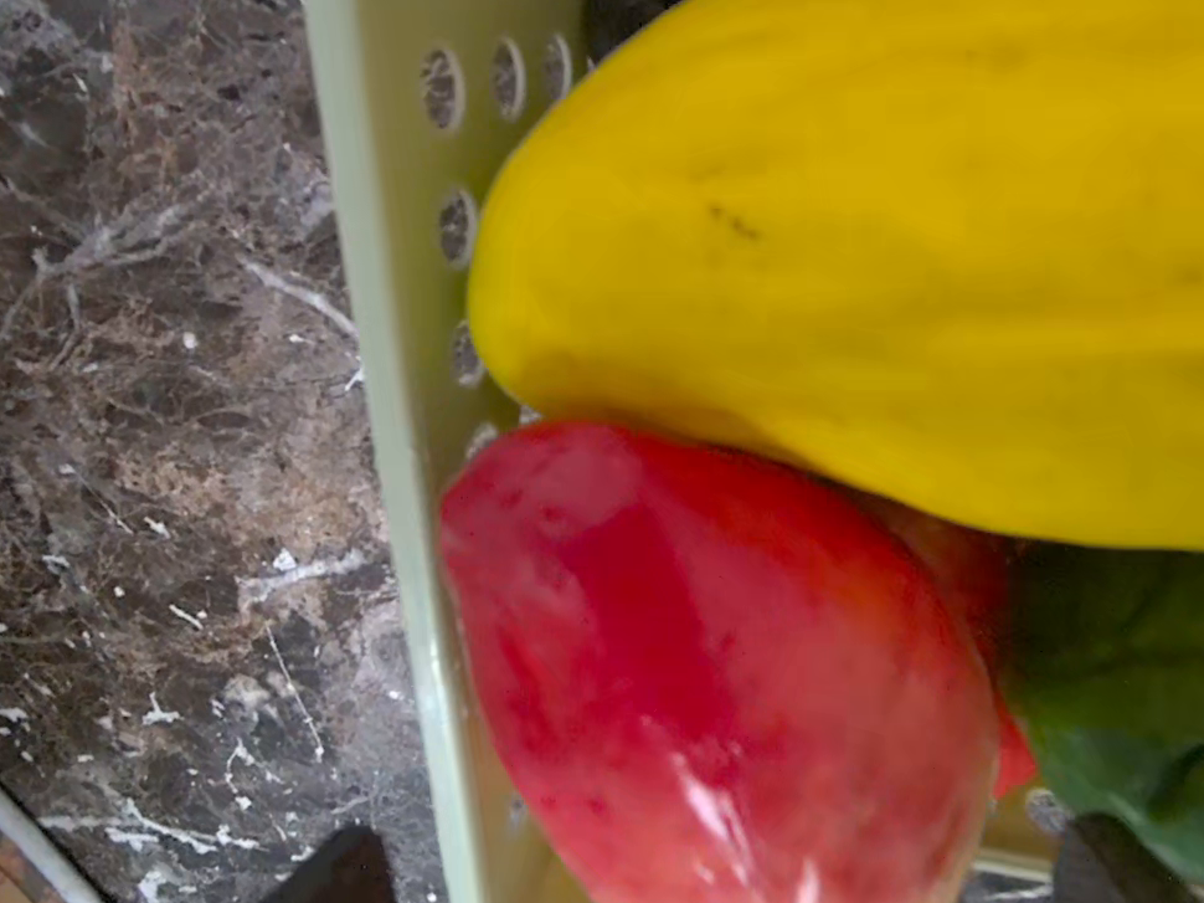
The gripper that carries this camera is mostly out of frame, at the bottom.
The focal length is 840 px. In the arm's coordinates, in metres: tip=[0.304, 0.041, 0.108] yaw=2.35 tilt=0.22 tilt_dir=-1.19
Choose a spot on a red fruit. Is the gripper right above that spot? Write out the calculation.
Red fruit: pixel (709, 685)
Going straight down, the gripper lands at: (718, 867)
Error right in the image ≈ -0.001 m
Error up in the image ≈ 0.028 m
Image right, in the arm's axes = (cos(yaw), sin(yaw)) = (cos(2.35), sin(2.35)) = (-0.703, 0.711)
Image up, in the arm's axes = (-sin(yaw), cos(yaw)) = (-0.711, -0.703)
Move = error right × image right + error up × image up = -0.001 × (-0.703, 0.711) + 0.028 × (-0.711, -0.703) = (-0.019, -0.020) m
Target = tip + move = (0.304, 0.041) + (-0.019, -0.020) = (0.285, 0.021) m
Distance to move = √((-0.019)² + (-0.020)²) = 0.028 m
Lined up (within 0.02 m)? 0.028 ≥ 0.02, so no
